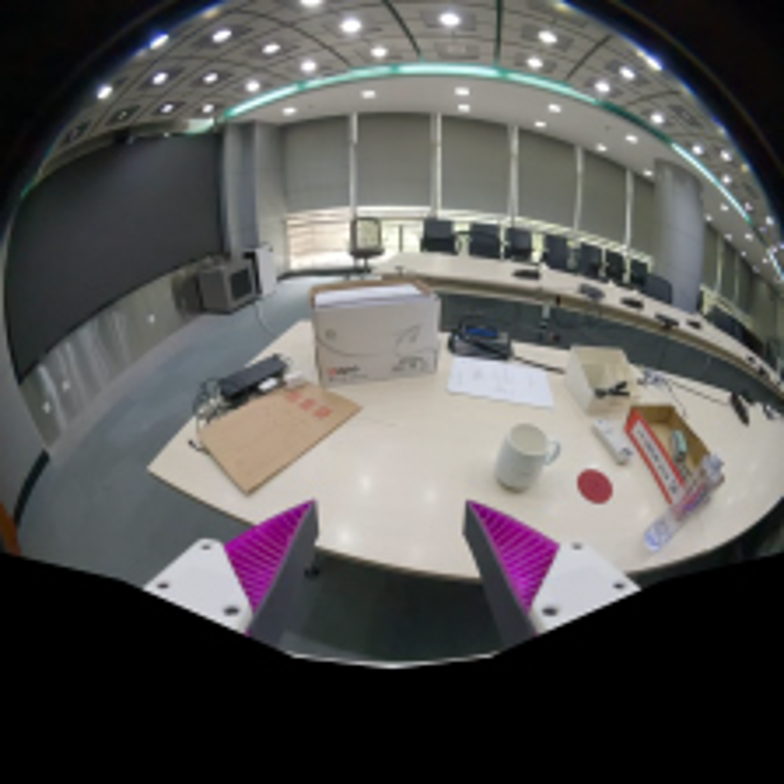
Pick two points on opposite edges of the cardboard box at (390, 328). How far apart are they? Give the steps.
Real size ≈ 30.8 cm
Endpoints: (317, 336), (439, 324)
Size in the image = √((439 - 317)² + (336 - 324)²) = 123 px
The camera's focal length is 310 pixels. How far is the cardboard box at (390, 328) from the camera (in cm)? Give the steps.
Distance from the camera = focal length × real size / size in the image = 310 × 30.8 / 123 = 77.6 cm
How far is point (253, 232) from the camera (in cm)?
381.5
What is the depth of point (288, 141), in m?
3.70
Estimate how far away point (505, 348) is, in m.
0.95
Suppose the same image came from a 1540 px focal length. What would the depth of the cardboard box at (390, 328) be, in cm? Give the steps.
Distance from the camera = focal length × real size / size in the image = 1540 × 30.8 / 123 = 385.6 cm
